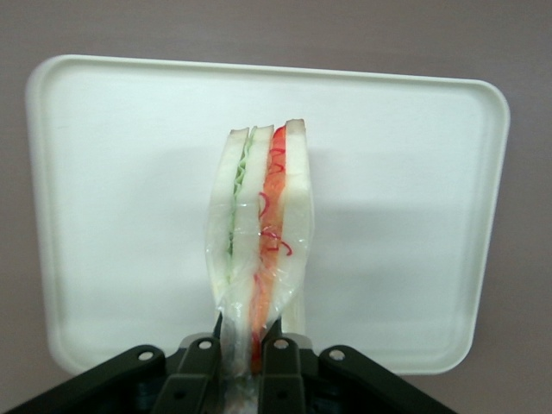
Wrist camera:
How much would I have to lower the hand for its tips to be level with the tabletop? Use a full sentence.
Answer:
To bring its tips level with the tabletop, the hand must descend 5.2 inches.
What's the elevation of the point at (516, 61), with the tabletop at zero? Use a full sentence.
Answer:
Measured up from the tabletop, the point at (516, 61) is at 0.0 inches.
